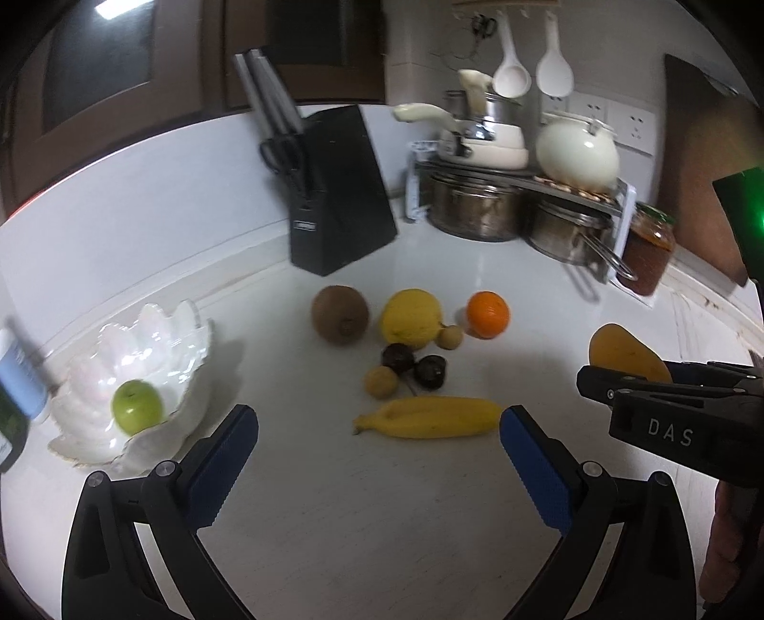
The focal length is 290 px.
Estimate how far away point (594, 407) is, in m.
0.202
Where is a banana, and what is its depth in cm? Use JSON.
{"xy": [418, 416], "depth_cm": 19.1}
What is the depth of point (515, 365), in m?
0.253
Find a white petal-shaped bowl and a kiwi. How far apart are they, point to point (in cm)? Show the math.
White petal-shaped bowl: pixel (163, 349), depth: about 24.5 cm
Kiwi: pixel (338, 311), depth: about 26.1 cm
Gap in the image plane: about 19.2 cm
Depth gap = 26.1 - 24.5 = 1.6 cm
Straight-line distance = sqrt(gap in the image plane^2 + depth gap^2) = sqrt(19.2^2 + 1.6^2) = 19.3 cm
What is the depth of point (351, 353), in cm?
27.7
